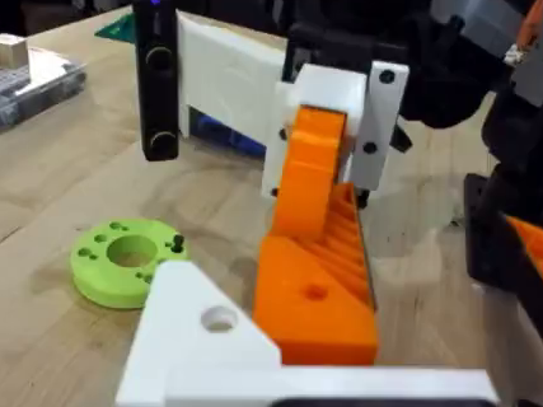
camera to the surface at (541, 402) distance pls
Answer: Close to 32.4 cm.
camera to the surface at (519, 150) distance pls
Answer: Close to 38.2 cm.
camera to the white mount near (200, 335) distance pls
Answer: Close to 10.7 cm.
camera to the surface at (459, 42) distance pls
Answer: Close to 30.5 cm.
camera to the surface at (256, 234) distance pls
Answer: Close to 42.8 cm.
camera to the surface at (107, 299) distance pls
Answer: Close to 32.6 cm.
